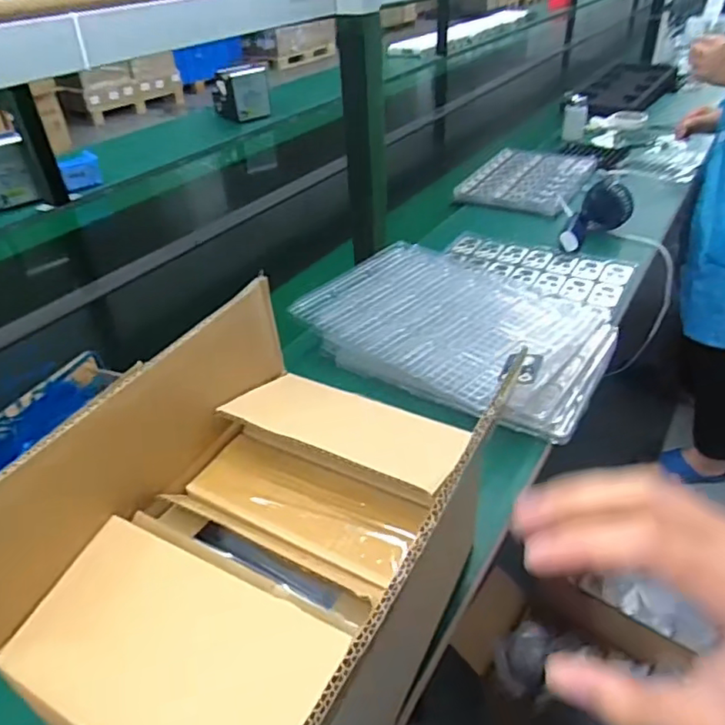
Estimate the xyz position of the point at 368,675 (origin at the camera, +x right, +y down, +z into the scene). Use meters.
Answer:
(0.004, 0.240, 0.440)

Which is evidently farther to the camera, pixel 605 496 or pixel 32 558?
pixel 32 558

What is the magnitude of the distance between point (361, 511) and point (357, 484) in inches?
1.04

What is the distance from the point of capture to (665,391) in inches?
63.42

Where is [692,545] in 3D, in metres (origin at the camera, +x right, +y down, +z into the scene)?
(0.117, 0.065, 0.203)

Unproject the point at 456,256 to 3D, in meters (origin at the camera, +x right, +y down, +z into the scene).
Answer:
(0.166, -0.188, 1.015)

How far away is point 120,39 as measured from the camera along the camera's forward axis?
49.7cm

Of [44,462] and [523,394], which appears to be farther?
[523,394]

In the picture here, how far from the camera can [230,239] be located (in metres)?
1.96

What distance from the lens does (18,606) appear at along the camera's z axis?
0.35 m

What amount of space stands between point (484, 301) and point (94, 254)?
85.29 inches

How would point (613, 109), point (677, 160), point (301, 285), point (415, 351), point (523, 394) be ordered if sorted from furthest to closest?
1. point (613, 109)
2. point (677, 160)
3. point (301, 285)
4. point (415, 351)
5. point (523, 394)

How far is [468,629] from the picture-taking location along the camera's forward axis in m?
1.04

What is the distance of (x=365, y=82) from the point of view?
2.488 ft

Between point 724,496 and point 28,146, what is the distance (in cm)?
207.4

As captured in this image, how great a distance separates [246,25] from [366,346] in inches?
14.74

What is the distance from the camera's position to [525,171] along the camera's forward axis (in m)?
1.32

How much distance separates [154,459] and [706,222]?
1.25 metres

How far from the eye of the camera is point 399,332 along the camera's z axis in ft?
2.35

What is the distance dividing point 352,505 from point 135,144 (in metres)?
2.04

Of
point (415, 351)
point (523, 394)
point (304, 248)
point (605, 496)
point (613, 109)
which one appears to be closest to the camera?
point (605, 496)

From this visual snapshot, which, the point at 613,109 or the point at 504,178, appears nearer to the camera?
the point at 504,178

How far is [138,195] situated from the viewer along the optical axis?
59.38 inches
